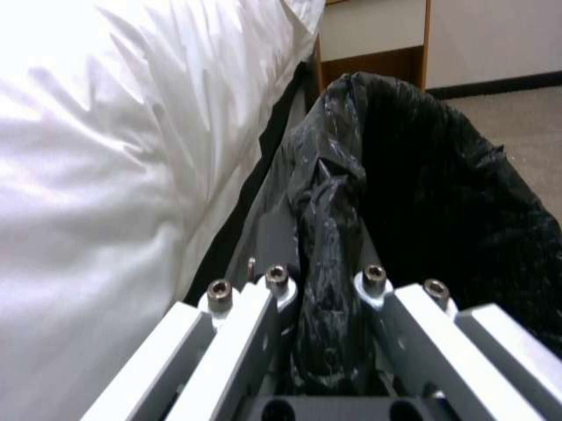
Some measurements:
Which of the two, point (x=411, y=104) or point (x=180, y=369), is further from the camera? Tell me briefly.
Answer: Point (x=411, y=104) sits farther back.
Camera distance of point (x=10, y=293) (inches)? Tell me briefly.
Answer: Its depth is about 6.2 inches.
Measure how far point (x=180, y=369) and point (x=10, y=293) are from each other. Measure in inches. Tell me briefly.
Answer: Best guess: 5.9 inches.
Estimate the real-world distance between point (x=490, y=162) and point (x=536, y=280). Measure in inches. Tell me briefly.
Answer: Best guess: 2.7 inches.
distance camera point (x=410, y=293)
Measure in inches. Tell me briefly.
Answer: Roughly 3.2 inches.
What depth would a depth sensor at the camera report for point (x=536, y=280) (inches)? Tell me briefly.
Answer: Estimated at 7.6 inches.
